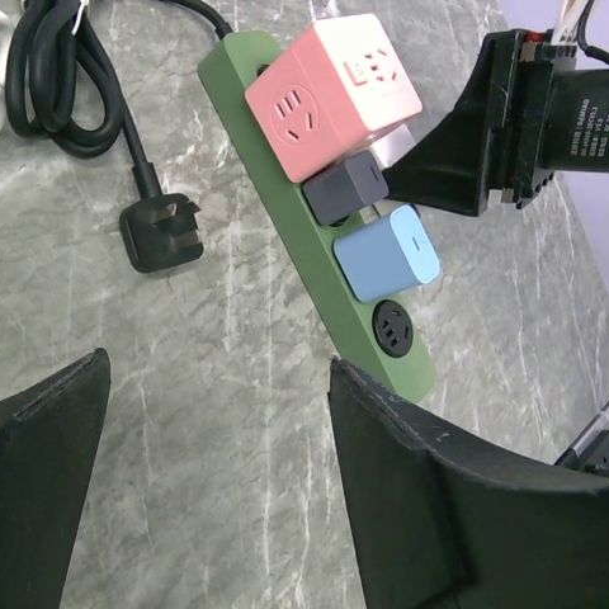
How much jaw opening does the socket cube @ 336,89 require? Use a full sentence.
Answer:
Edge to edge, the socket cube @ 336,89 spans 81 mm.
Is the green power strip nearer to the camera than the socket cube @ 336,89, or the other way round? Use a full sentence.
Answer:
In the comparison between the socket cube @ 336,89 and the green power strip, the closer to the camera is the socket cube.
